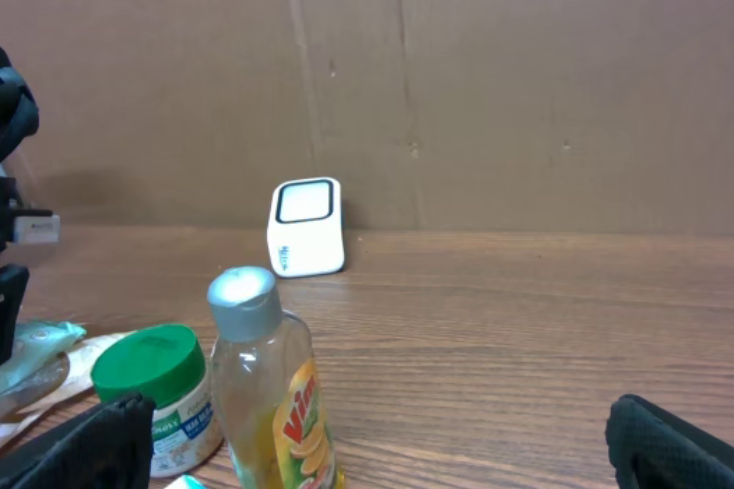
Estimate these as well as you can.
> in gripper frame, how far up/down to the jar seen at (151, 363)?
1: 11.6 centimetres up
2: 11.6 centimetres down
2
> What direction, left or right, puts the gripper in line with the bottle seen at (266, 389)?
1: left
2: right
1
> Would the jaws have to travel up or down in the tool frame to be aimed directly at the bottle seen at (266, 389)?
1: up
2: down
2
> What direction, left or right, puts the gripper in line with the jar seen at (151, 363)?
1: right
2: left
2
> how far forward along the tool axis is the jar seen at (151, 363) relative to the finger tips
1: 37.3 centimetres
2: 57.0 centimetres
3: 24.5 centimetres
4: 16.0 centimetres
4
